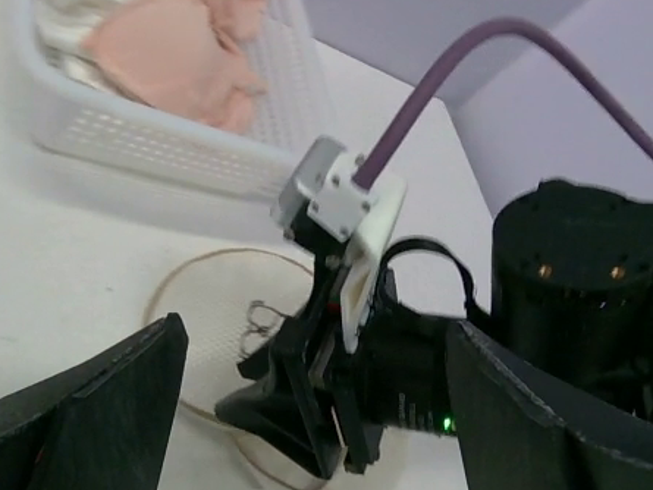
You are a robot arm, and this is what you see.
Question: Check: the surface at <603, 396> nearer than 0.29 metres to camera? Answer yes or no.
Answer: Yes.

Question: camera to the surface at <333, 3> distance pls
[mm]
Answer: 768 millimetres.

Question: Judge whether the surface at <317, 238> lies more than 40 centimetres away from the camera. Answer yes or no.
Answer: No.

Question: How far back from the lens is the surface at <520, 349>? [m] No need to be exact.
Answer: 0.20 metres.

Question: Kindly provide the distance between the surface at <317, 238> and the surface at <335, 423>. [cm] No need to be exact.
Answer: 10 centimetres.

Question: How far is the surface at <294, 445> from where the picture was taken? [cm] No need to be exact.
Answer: 29 centimetres.

